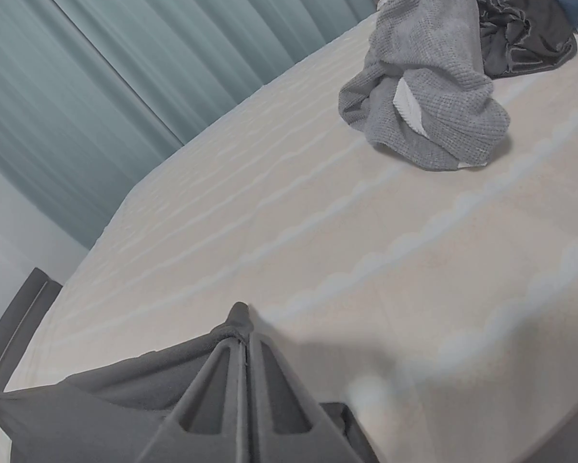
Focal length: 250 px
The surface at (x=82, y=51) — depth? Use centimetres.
83.7
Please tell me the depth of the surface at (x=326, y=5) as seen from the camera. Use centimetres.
97.1
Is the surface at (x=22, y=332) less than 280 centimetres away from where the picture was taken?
yes
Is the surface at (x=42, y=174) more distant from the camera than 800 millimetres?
yes
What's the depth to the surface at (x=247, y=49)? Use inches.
41.3
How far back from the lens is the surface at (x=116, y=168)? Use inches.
53.0
